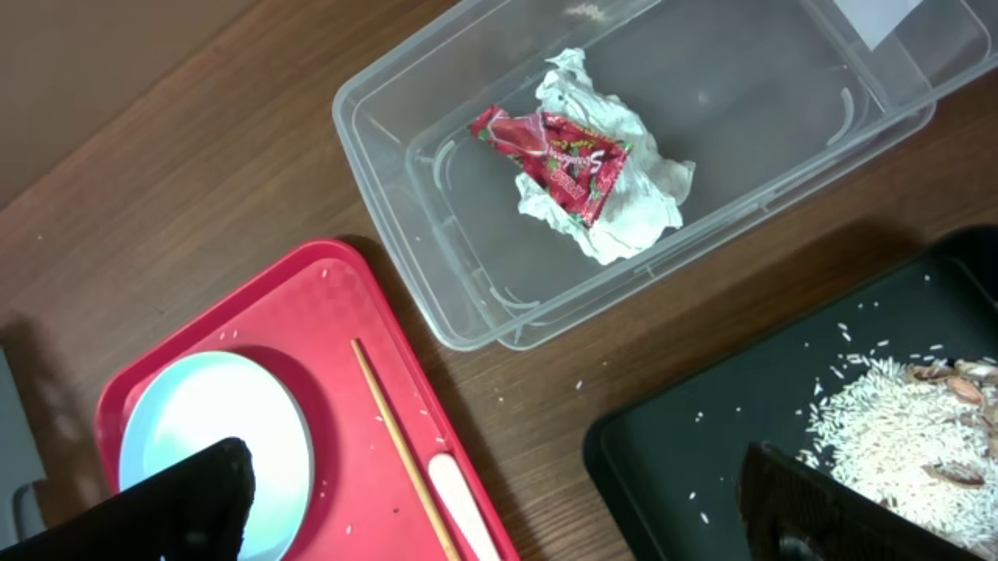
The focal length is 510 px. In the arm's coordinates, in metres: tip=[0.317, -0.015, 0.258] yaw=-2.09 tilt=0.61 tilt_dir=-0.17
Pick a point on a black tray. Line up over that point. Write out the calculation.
Black tray: at (663, 457)
Where the gripper would land: (585, 382)
Offset right in the picture ≈ 0.050 m
Offset up in the picture ≈ -0.047 m
Picture right, in the arm's axes = (cos(yaw), sin(yaw)) = (cos(-2.09), sin(-2.09)) = (-0.496, -0.868)
Picture up, in the arm's axes = (-sin(yaw), cos(yaw)) = (0.868, -0.496)
Move = offset right × picture right + offset up × picture up = 0.050 × (-0.496, -0.868) + (-0.047) × (0.868, -0.496) = (-0.066, -0.020) m
Goal = tip + move = (0.317, -0.015) + (-0.066, -0.020) = (0.251, -0.035) m
Length of the move = √((-0.066)² + (-0.020)²) = 0.069 m
Lined up already (within 0.02 m)? 0.069 ≥ 0.02, so no
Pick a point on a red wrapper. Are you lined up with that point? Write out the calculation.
Red wrapper: at (573, 161)
Where the gripper would land: (585, 382)
Offset right in the picture ≈ -0.003 m
Offset up in the picture ≈ 0.142 m
Picture right, in the arm's axes = (cos(yaw), sin(yaw)) = (cos(-2.09), sin(-2.09)) = (-0.496, -0.868)
Picture up, in the arm's axes = (-sin(yaw), cos(yaw)) = (0.868, -0.496)
Move = offset right × picture right + offset up × picture up = -0.003 × (-0.496, -0.868) + 0.142 × (0.868, -0.496) = (0.125, -0.068) m
Goal = tip + move = (0.317, -0.015) + (0.125, -0.068) = (0.442, -0.083) m
Length of the move = √(0.125² + (-0.068)²) = 0.142 m
Lined up (within 0.02 m)? 0.142 ≥ 0.02, so no
